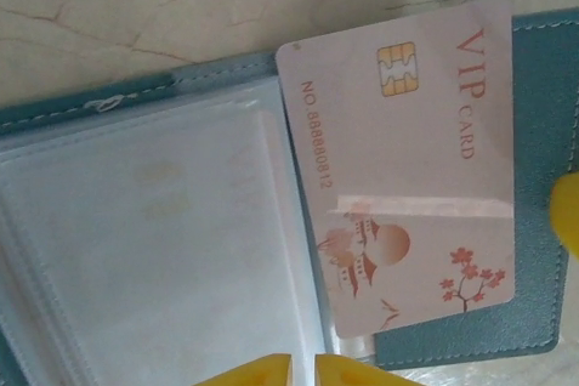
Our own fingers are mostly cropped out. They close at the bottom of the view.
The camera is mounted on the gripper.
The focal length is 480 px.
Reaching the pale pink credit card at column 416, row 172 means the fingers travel three centimetres right, three centimetres up and four centimetres forward.
